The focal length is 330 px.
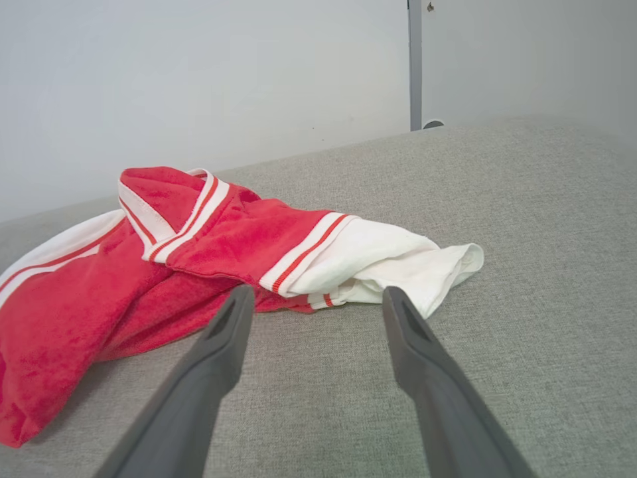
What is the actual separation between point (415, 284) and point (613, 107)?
76.0cm

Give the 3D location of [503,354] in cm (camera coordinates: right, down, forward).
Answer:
(9.6, 6.0, 17.1)

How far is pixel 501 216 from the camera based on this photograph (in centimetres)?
24.5

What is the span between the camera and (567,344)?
0.169m

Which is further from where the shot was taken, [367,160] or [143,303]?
[367,160]

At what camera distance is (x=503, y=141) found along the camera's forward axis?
331 millimetres

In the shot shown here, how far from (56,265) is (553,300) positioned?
31.0 centimetres

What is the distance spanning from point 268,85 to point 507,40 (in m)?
0.413

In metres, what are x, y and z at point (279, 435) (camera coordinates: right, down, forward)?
(-0.020, 0.099, 0.165)

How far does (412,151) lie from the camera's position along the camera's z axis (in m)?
0.344

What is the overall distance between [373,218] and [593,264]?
14.4 centimetres

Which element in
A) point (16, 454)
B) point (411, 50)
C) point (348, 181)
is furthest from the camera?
point (411, 50)

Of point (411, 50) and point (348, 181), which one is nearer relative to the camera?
point (348, 181)

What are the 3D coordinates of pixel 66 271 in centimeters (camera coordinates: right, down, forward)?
(-15.9, 2.0, 20.3)

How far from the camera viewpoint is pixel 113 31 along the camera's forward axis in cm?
46.1

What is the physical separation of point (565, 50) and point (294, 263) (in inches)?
26.71

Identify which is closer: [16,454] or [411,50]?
[16,454]

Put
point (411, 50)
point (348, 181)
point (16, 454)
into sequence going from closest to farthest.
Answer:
point (16, 454) < point (348, 181) < point (411, 50)

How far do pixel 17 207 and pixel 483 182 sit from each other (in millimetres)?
835

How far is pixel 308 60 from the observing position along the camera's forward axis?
497 millimetres

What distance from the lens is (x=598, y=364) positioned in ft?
0.524

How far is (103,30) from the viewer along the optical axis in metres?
0.458

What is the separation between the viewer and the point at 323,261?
17.7cm
